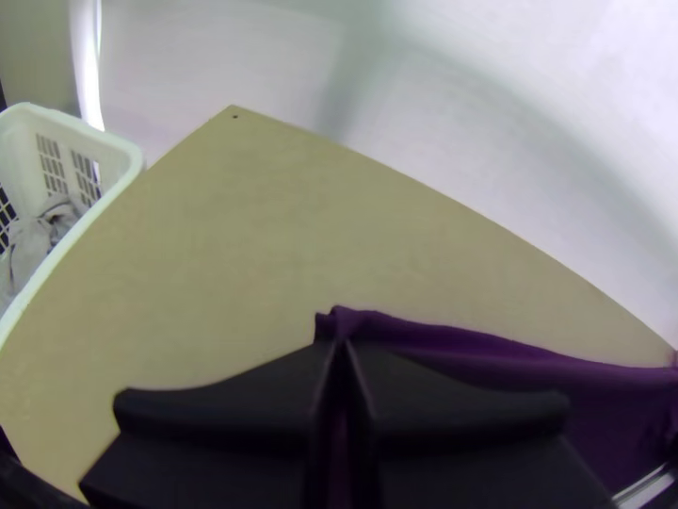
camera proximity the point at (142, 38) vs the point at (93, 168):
point at (93, 168)
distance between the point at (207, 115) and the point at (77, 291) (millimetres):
401
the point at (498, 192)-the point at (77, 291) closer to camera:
point at (77, 291)
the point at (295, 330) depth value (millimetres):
235
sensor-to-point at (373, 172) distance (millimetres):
373
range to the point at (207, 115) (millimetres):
492
